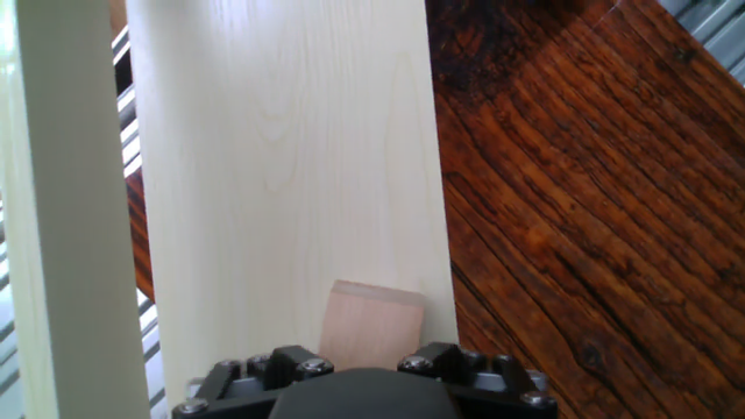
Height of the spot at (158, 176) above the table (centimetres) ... 26
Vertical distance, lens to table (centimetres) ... 57
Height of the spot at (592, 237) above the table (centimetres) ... 0
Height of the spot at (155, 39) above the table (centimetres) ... 26
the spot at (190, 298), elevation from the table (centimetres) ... 26
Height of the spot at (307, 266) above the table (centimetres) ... 26
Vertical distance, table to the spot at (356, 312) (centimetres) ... 31
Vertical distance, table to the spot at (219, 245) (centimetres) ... 26
